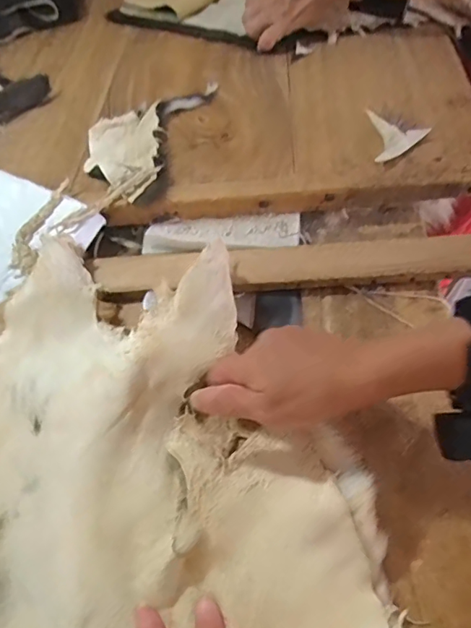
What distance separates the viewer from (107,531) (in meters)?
0.32

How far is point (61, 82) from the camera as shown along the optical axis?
663 millimetres

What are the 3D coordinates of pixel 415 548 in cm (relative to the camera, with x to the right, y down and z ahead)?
(11.8, 15.3, 30.7)

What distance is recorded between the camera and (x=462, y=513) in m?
0.32

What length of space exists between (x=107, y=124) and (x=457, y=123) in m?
0.37

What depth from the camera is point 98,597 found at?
0.992 ft

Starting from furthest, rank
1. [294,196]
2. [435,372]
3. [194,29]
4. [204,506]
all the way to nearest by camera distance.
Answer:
[194,29], [294,196], [204,506], [435,372]

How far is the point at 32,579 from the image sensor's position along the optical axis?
12.41 inches

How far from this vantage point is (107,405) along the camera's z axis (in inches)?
14.02

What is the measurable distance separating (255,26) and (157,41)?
142 millimetres

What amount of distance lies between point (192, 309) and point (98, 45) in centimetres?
52.3

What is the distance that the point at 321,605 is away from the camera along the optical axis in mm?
280

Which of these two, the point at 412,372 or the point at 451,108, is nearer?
the point at 412,372

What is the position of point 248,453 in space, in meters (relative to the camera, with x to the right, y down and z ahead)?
(0.009, 0.101, 0.352)

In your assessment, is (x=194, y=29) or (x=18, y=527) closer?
(x=18, y=527)

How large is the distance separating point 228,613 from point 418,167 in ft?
1.34

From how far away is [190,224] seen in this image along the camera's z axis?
1.623 ft

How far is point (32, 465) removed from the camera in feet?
1.19

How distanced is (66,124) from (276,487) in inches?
19.00

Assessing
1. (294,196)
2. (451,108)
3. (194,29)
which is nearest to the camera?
(294,196)

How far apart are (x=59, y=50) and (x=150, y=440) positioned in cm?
61.9

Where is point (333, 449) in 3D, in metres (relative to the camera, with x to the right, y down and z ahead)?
(0.070, 0.097, 0.344)

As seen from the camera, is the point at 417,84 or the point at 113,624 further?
the point at 417,84
